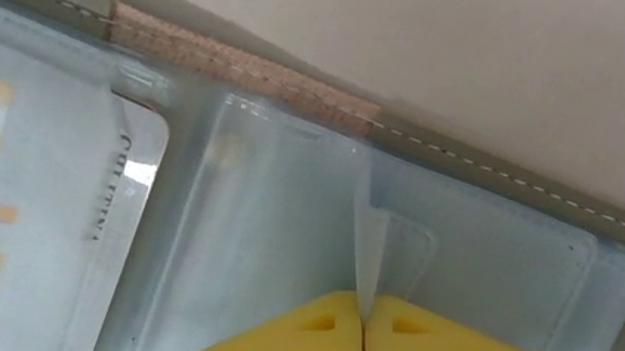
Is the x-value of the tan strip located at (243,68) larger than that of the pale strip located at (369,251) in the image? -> no
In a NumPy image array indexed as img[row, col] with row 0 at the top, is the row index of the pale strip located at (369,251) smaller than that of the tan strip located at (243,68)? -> no
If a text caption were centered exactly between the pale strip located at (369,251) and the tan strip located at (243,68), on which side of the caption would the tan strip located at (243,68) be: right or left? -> left
